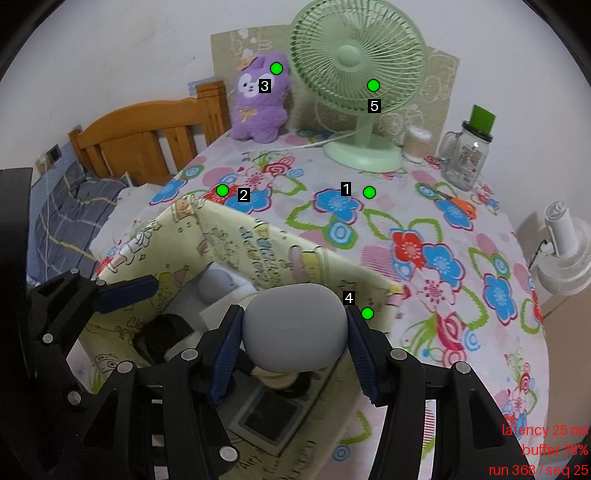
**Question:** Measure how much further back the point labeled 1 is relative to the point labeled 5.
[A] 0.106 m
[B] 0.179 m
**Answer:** A

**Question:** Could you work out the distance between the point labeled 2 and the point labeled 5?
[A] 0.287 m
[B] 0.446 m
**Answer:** A

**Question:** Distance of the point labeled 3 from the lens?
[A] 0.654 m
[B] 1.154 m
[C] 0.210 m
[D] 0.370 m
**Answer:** D

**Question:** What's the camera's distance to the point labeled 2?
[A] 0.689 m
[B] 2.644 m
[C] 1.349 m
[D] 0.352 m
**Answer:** D

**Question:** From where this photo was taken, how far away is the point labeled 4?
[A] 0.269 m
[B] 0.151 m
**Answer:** B

